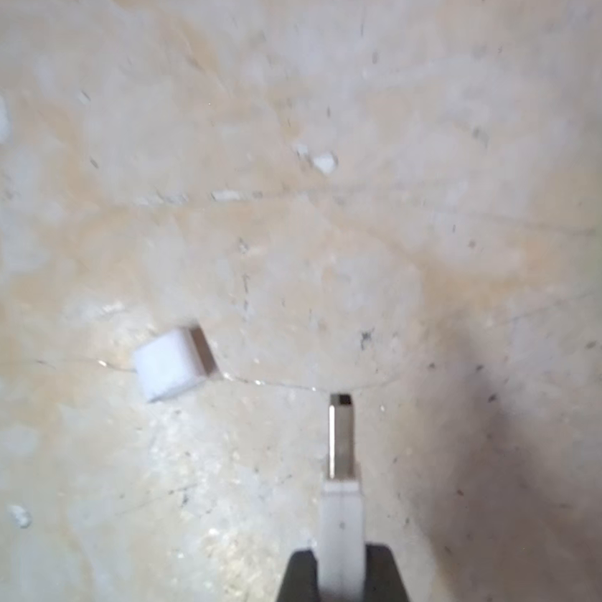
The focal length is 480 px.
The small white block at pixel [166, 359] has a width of 2.0 centimetres.
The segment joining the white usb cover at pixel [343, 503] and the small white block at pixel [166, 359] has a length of 8.3 centimetres.
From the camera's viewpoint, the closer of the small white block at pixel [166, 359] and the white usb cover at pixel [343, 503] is the white usb cover.
